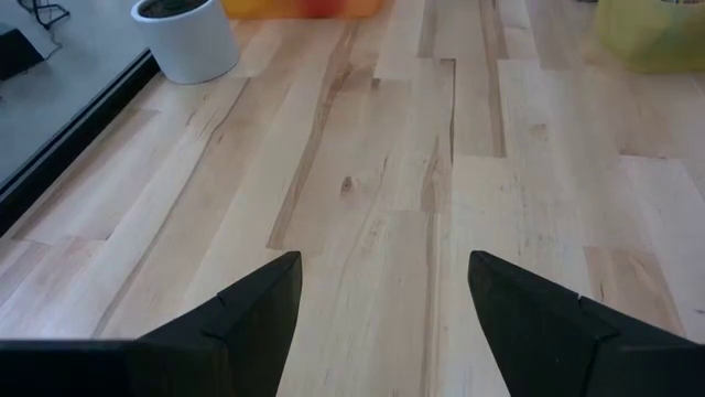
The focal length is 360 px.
From where this photo was taken, how far away is the surface at (522, 181)? In cm, please. 27.9
The surface at (472, 319) is how far from the camera? In cm, please. 21.5
what's the real distance the surface at (85, 375) to the surface at (505, 75)
In cm, please. 40.9
What's the camera depth reading for the surface at (387, 275)? In cm, please. 23.9
Camera distance of the surface at (505, 75)? In cm, please. 36.9
For the surface at (85, 375) and the surface at (618, 165), which is farther from the camera? surface at (618, 165)
What distance is the surface at (407, 63) from the camera at? In cm, please. 40.1
How far is the surface at (407, 63) from the surface at (618, 165)? In cm, please. 23.2
